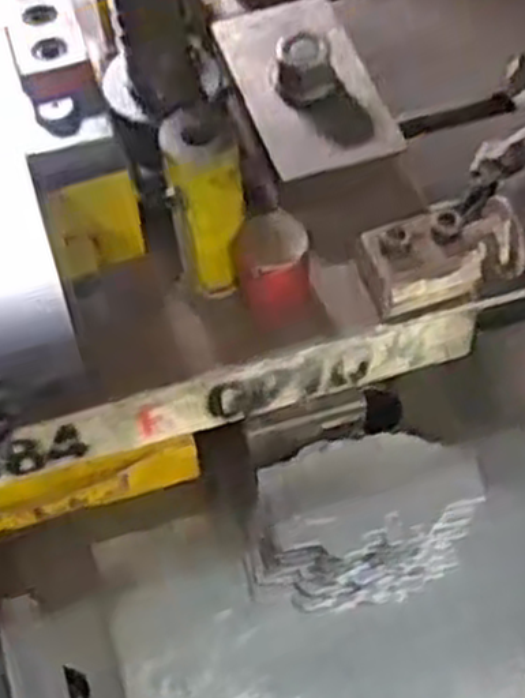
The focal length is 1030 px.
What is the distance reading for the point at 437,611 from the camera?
62.9cm

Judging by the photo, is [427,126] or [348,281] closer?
[348,281]

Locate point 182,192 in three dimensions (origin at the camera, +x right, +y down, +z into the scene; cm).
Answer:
(-4.2, -7.9, 56.7)

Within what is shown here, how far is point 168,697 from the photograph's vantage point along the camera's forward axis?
23.84 inches

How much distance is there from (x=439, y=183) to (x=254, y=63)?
0.962ft

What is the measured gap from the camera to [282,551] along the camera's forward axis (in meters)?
0.600

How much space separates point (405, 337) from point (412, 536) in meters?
0.117

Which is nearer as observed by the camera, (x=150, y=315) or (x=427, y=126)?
(x=150, y=315)

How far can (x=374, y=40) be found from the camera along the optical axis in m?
0.983

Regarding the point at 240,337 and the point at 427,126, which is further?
the point at 427,126

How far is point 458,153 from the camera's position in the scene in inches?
36.57

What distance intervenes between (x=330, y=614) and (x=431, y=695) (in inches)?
3.18

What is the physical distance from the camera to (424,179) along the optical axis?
3.103 ft

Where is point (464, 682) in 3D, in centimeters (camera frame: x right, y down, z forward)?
(12.5, 20.4, 60.4)

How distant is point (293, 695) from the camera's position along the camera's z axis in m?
0.601

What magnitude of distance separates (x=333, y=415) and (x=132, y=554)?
0.537ft

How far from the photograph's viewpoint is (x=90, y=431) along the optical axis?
593mm

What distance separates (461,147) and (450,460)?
38.6cm

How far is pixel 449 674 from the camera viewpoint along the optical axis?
60.6 cm

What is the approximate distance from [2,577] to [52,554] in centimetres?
3.6

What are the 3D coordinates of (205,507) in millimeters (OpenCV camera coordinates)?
(-38, 108, 683)
